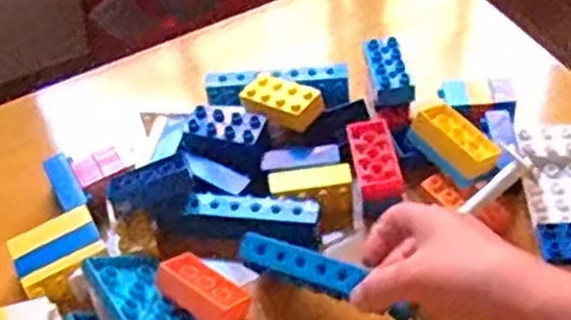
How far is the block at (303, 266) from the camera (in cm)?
55.0
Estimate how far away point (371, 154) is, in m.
0.60
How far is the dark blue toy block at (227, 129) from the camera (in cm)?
64.1
